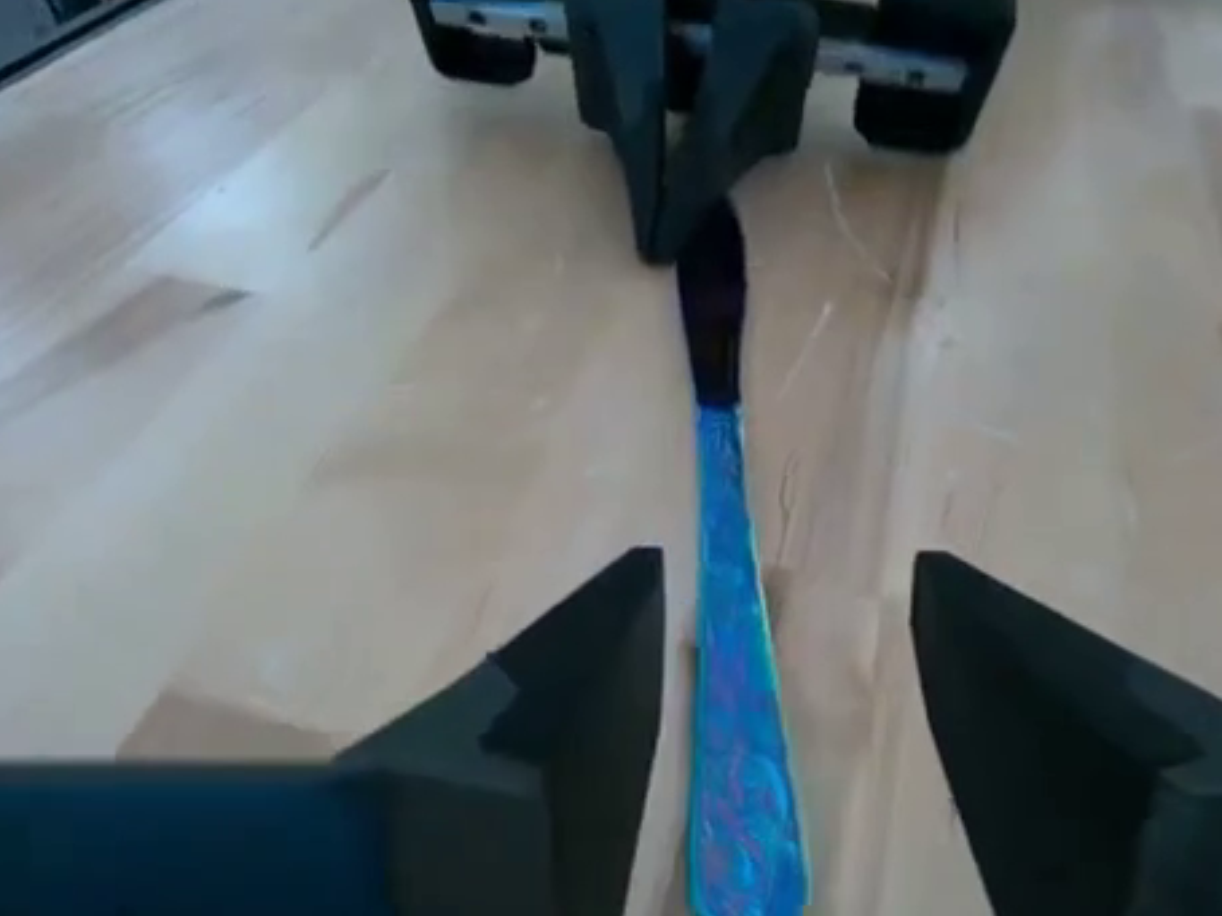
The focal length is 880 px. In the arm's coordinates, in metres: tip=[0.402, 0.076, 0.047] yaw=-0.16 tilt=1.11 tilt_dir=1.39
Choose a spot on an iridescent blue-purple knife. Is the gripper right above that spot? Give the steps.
Iridescent blue-purple knife: at (745, 820)
Spot straight below the gripper: (758, 776)
Offset right in the image ≈ -0.002 m
Offset up in the image ≈ -0.007 m
Image right, in the arm's axes = (cos(yaw), sin(yaw)) = (cos(-0.16), sin(-0.16)) = (0.987, -0.159)
Image up, in the arm's axes = (-sin(yaw), cos(yaw)) = (0.159, 0.987)
Move = offset right · image right + offset up · image up = -0.002 · (0.987, -0.159) + (-0.007) · (0.159, 0.987) = (-0.003, -0.007) m
Goal = tip + move = (0.402, 0.076) + (-0.003, -0.007) = (0.399, 0.069) m
Length of the move = √((-0.003)² + (-0.007)²) = 0.008 m
Lined up (within 0.02 m)? 0.008 < 0.02, so yes
